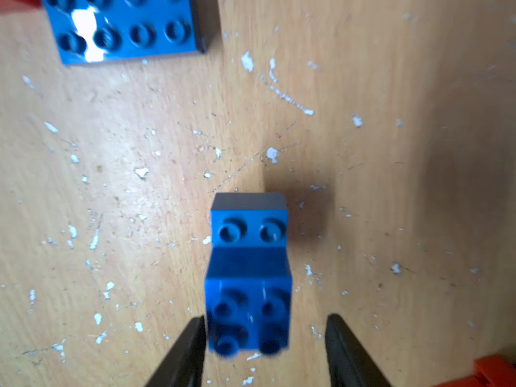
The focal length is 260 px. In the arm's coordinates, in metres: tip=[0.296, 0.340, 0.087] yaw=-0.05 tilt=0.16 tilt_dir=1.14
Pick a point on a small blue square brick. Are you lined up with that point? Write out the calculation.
Small blue square brick: at (249, 314)
Where the gripper would land: (260, 330)
Gap right in the picture: about -0.004 m
Gap up in the picture: about 0.007 m
Picture right, in the arm's axes = (cos(yaw), sin(yaw)) = (cos(-0.05), sin(-0.05)) = (0.999, -0.050)
Picture up, in the arm's axes = (-sin(yaw), cos(yaw)) = (0.050, 0.999)
Move = gap right * picture right + gap up * picture up = -0.004 * (0.999, -0.050) + 0.007 * (0.050, 0.999) = (-0.004, 0.007) m
Target = tip + move = (0.296, 0.340) + (-0.004, 0.007) = (0.292, 0.347) m
Length of the move = sqrt((-0.004)^2 + 0.007^2) = 0.008 m
Lined up (within 0.02 m)? 0.008 < 0.02, so yes
